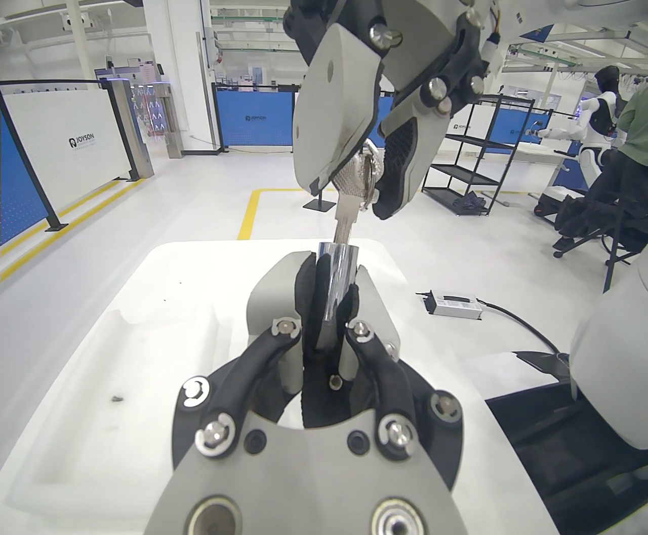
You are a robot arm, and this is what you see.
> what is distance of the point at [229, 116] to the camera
about 14.5 feet
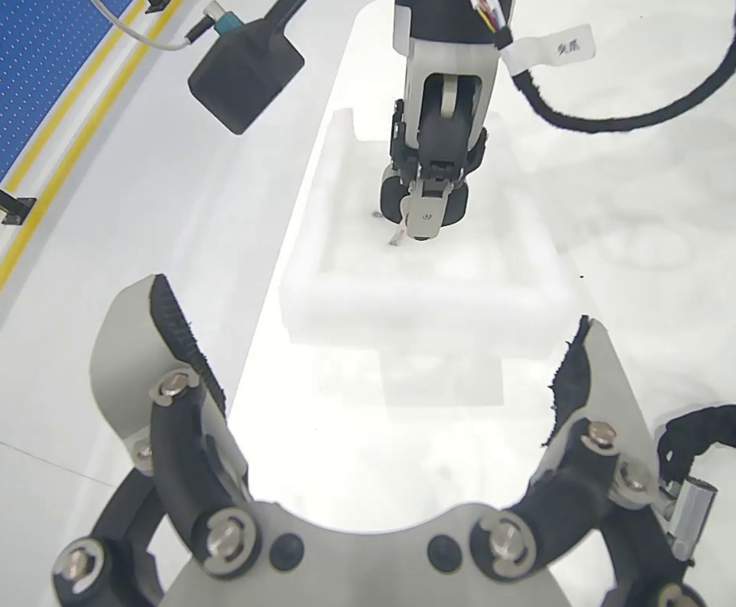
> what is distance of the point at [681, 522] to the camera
about 0.7 feet
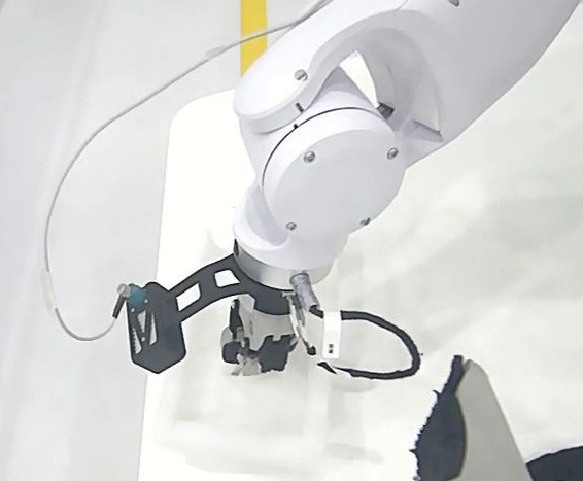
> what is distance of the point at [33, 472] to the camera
about 3.6 feet
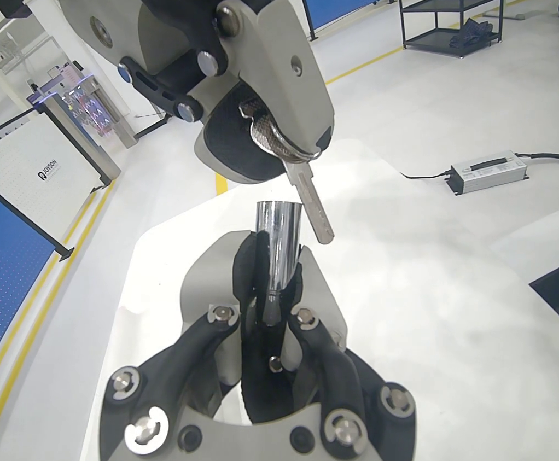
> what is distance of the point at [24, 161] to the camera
about 7.3 feet
